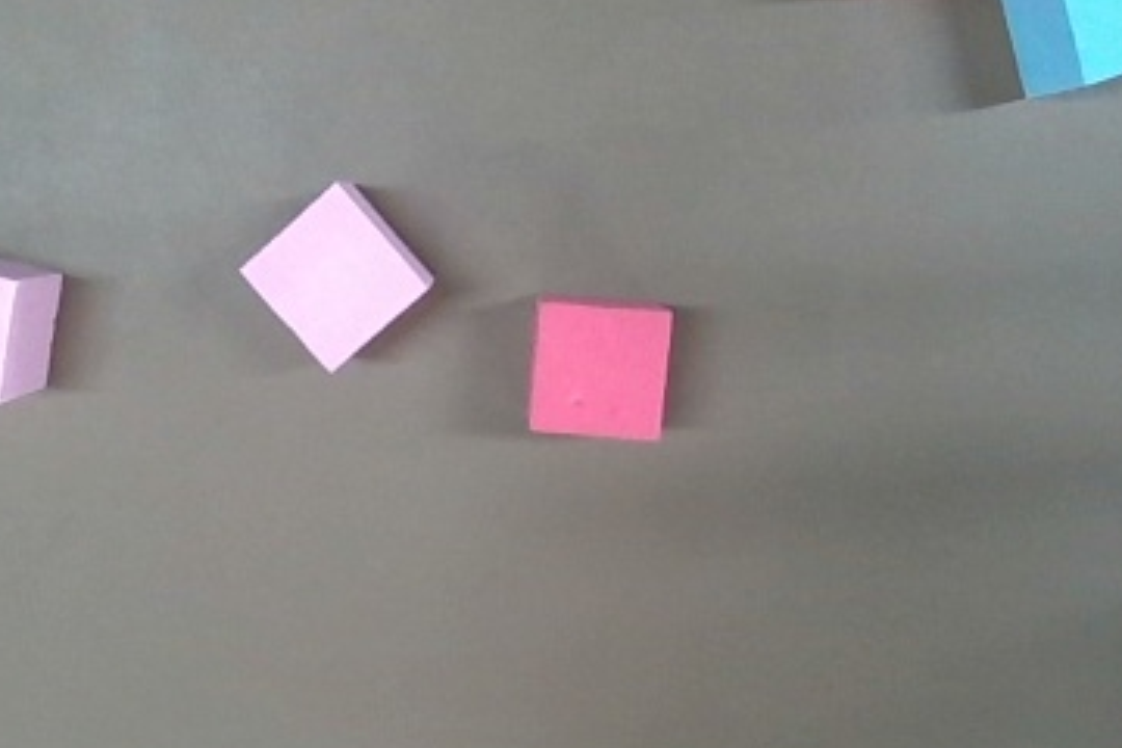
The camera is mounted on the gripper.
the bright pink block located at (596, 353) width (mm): 59
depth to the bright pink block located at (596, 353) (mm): 549
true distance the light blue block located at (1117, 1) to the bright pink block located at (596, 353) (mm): 262
